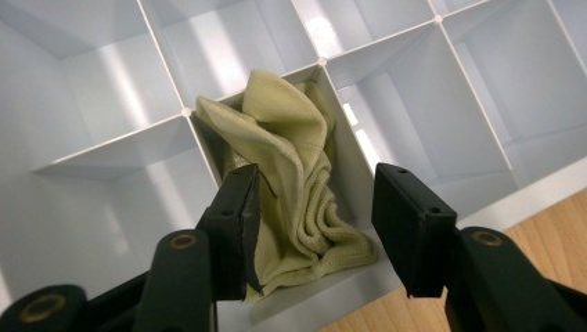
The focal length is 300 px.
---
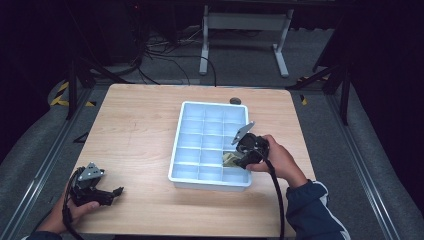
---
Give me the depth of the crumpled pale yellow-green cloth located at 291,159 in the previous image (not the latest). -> 9 cm
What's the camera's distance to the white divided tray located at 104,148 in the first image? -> 11 cm
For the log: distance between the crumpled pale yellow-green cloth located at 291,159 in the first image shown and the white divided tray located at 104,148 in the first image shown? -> 7 cm
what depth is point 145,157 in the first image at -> 14 cm
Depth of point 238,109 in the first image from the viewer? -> 13 cm
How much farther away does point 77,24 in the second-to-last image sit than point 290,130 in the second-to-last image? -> 3 cm
